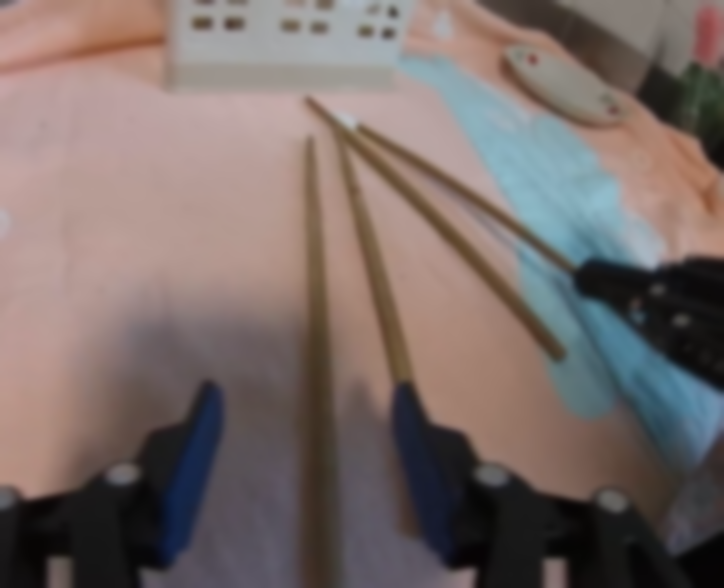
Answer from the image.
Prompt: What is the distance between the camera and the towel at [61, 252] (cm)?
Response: 15.4 cm

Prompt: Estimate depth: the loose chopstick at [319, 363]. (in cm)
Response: 15.9 cm

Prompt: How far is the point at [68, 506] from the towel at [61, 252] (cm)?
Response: 13.4 cm

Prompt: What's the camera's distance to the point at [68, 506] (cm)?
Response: 6.1 cm

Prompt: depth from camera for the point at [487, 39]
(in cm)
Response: 48.7 cm

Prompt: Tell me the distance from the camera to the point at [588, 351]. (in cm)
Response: 20.6 cm

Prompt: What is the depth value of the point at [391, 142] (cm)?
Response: 27.0 cm

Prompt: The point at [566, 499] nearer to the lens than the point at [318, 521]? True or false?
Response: true

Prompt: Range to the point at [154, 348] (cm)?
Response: 14.3 cm

